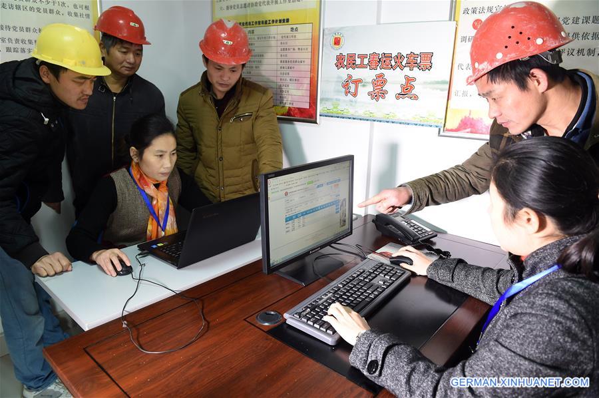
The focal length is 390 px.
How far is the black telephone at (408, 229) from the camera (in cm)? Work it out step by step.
Edge pixels: (375, 216), (429, 240)
True size across the view ≈ 27.0 cm
Size in the image = √((429 − 375)² + (240 − 216)²) = 59 px
Depth = focal length × true size / size in the image = 390 × 27.0 / 59 = 178.5 cm
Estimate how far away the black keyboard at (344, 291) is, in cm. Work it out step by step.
Edge pixels: (304, 333), (401, 268)
True size across the view ≈ 35.3 cm
Size in the image = √((401 − 304)² + (333 − 268)²) = 117 px
Depth = focal length × true size / size in the image = 390 × 35.3 / 117 = 117.7 cm
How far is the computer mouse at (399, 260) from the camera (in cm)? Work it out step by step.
Edge pixels: (389, 260), (412, 260)
True size across the view ≈ 8.6 cm
Size in the image = 412 − 389 = 23 px
Depth = focal length × true size / size in the image = 390 × 8.6 / 23 = 145.8 cm
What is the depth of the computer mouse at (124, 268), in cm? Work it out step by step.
Edge pixels: (116, 271), (132, 271)
True size across the view ≈ 5.8 cm
Size in the image = 132 − 116 = 16 px
Depth = focal length × true size / size in the image = 390 × 5.8 / 16 = 141.4 cm
